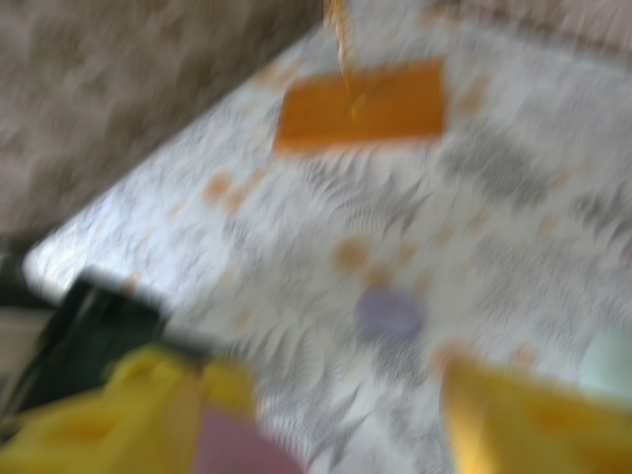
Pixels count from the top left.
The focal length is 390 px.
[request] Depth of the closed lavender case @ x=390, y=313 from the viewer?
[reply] Roughly 0.339 metres
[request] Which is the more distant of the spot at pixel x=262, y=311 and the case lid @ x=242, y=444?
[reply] The spot at pixel x=262, y=311
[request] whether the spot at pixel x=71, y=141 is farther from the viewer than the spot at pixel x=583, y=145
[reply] Yes
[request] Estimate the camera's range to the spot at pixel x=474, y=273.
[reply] Roughly 0.363 metres
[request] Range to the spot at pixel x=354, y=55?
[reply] Roughly 0.579 metres
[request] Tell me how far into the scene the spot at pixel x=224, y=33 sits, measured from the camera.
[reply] Roughly 0.632 metres
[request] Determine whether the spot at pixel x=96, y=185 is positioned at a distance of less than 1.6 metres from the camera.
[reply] Yes
